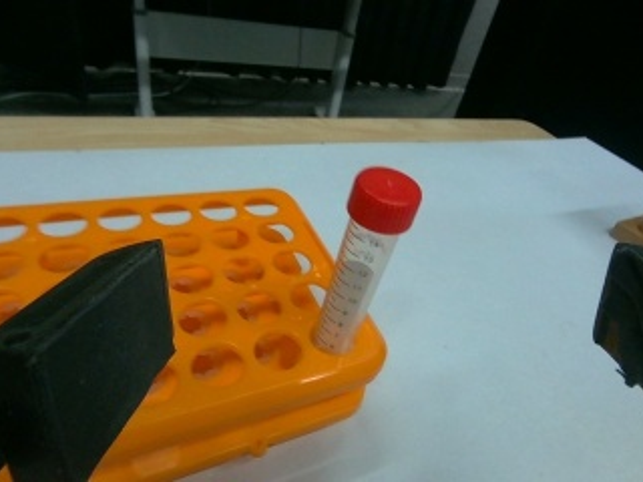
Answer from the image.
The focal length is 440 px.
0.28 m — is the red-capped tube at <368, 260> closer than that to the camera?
Yes
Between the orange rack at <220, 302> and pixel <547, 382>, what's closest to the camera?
The closer one is the orange rack at <220, 302>.
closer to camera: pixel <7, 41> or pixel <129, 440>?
Pixel <129, 440>, it seems.
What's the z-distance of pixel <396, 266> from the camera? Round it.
The camera is 0.29 m from pixel <396, 266>.
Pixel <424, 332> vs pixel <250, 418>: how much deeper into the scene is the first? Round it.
I'd say 0.09 m.
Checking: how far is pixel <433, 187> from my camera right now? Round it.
Roughly 0.39 m from the viewpoint.
